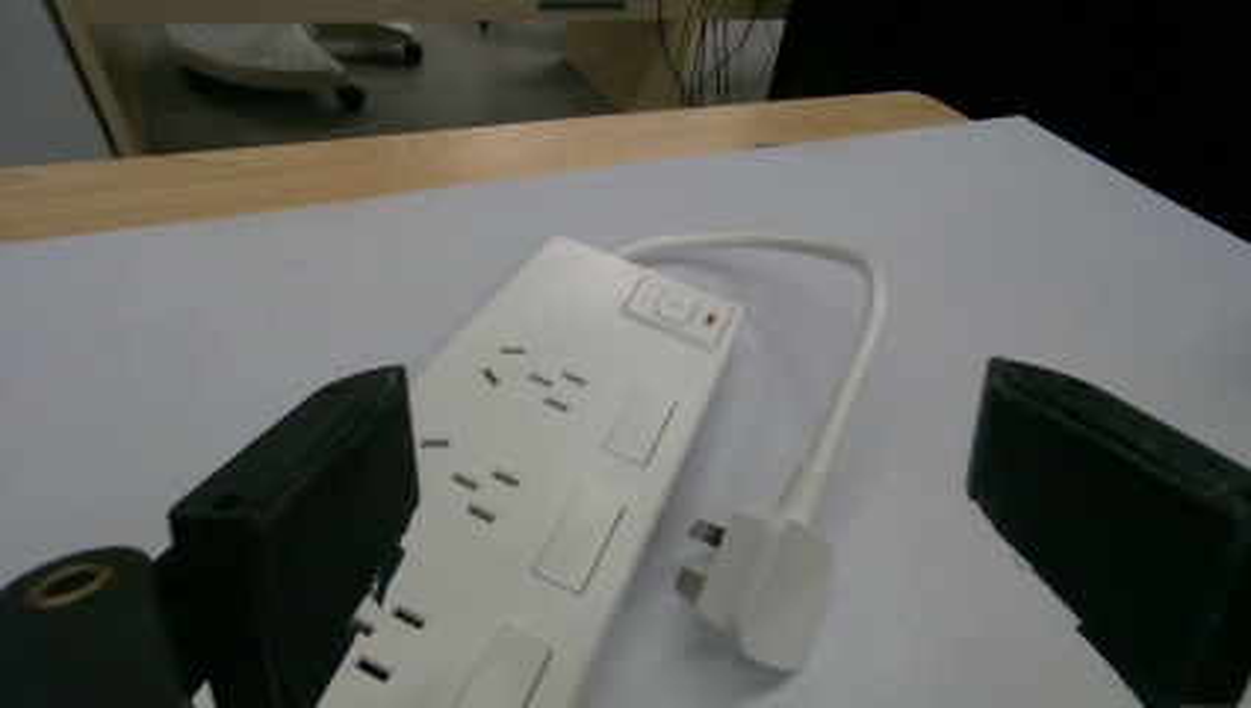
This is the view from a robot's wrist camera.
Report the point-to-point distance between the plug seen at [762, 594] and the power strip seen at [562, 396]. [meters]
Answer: about 0.085 m
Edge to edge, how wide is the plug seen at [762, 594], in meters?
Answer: about 0.042 m
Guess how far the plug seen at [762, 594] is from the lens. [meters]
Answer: about 0.157 m
